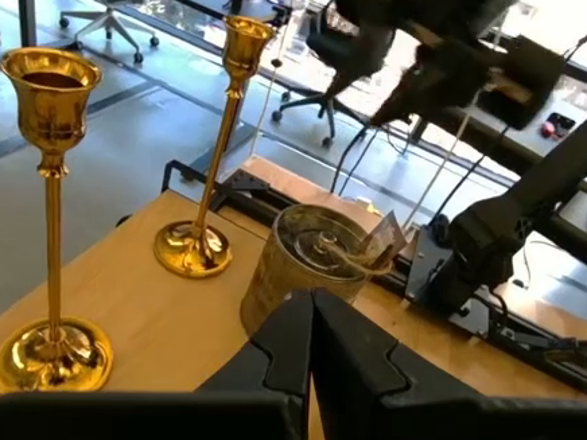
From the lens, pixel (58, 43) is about 2.7 metres away.
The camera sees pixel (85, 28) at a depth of 2.9 metres.
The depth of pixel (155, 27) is 3.3 metres.
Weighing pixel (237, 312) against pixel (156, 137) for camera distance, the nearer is pixel (237, 312).
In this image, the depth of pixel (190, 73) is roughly 3.1 metres.
